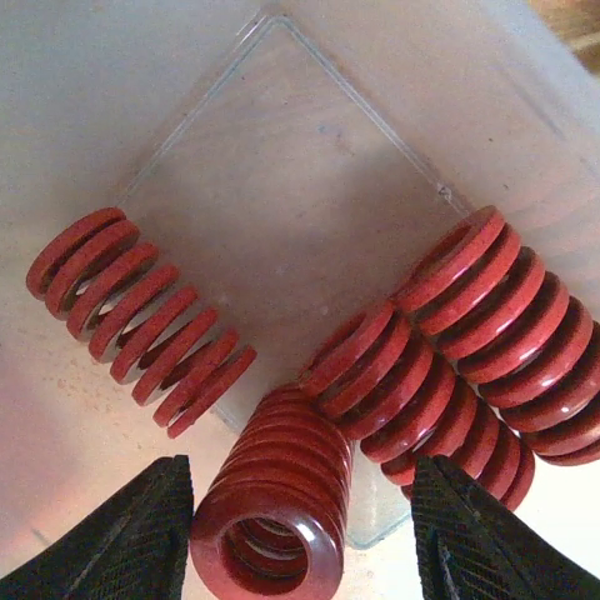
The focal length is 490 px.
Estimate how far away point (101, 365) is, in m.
0.149
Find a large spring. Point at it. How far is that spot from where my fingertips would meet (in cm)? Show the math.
Where the fingertips would meet: at (299, 477), depth ≈ 9.5 cm
Large spring: at (100, 280), depth ≈ 11.0 cm
Ahead = object depth - fingertip depth = 11.0 - 9.5 = 1.5 cm
Right of the fingertips ≈ -4.5 cm
Down from the fingertips ≈ -3.9 cm
Straight-line distance = √(ahead² + right² + down²) = √(1.5² + (-4.5)² + (-3.9)²) = 6.1 cm
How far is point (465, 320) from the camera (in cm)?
9.9
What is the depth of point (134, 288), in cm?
11.4
